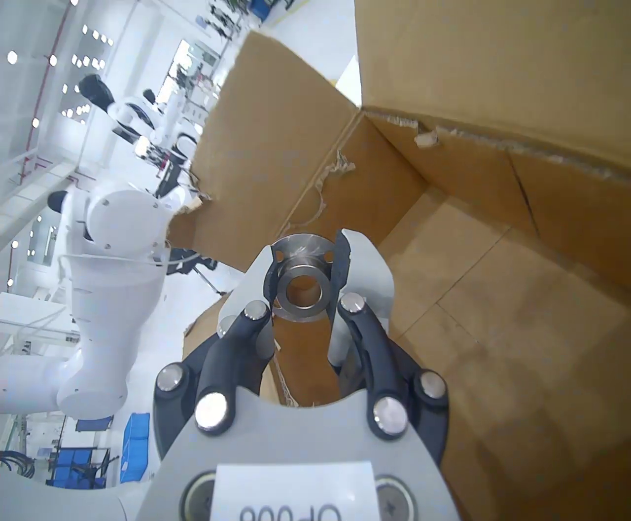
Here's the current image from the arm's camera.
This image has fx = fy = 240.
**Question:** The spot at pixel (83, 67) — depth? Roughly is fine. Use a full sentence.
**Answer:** From where the picture was taken, the spot at pixel (83, 67) is about 3991 mm away.

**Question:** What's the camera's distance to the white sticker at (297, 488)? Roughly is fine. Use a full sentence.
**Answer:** The scene depth at the white sticker at (297, 488) is 45 mm.

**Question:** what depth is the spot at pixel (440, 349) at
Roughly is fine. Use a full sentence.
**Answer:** The spot at pixel (440, 349) lies at roughly 247 mm from the camera.

